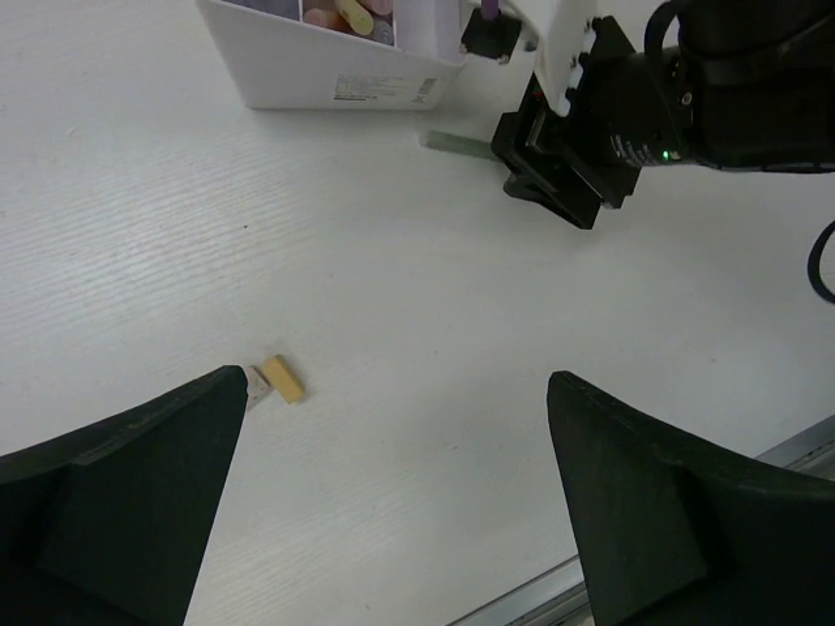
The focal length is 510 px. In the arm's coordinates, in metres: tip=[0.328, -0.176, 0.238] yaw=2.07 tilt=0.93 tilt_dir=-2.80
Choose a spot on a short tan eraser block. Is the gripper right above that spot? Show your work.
Short tan eraser block: pixel (281, 378)
Going straight down, the gripper lands at: (342, 355)
Gap right in the picture ≈ -0.042 m
Gap up in the picture ≈ -0.014 m
Picture right, in the arm's axes = (cos(yaw), sin(yaw)) = (cos(2.07), sin(2.07)) = (-0.479, 0.878)
Picture up, in the arm's axes = (-sin(yaw), cos(yaw)) = (-0.878, -0.479)
Move = gap right × picture right + gap up × picture up = -0.042 × (-0.479, 0.878) + (-0.014) × (-0.878, -0.479) = (0.032, -0.030) m
Goal = tip + move = (0.328, -0.176) + (0.032, -0.030) = (0.360, -0.206) m
Length of the move = √(0.032² + (-0.030)²) = 0.044 m
Lined up (within 0.02 m)? 0.044 ≥ 0.02, so no
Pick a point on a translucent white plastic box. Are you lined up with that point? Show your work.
Translucent white plastic box: pixel (326, 85)
Going straight down, the gripper lands at: (342, 355)
Gap right in the picture ≈ -0.015 m
Gap up in the picture ≈ 0.170 m
Picture right, in the arm's axes = (cos(yaw), sin(yaw)) = (cos(2.07), sin(2.07)) = (-0.479, 0.878)
Picture up, in the arm's axes = (-sin(yaw), cos(yaw)) = (-0.878, -0.479)
Move = gap right × picture right + gap up × picture up = -0.015 × (-0.479, 0.878) + 0.170 × (-0.878, -0.479) = (-0.142, -0.095) m
Goal = tip + move = (0.328, -0.176) + (-0.142, -0.095) = (0.186, -0.271) m
Length of the move = √((-0.142)² + (-0.095)²) = 0.171 m
Lined up (within 0.02 m)? 0.171 ≥ 0.02, so no
